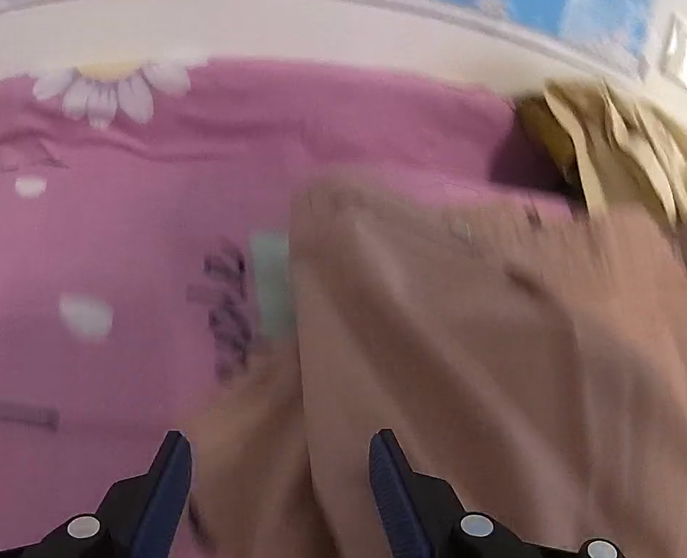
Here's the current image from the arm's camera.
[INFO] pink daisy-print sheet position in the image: column 135, row 168
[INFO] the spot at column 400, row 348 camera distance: 7 in
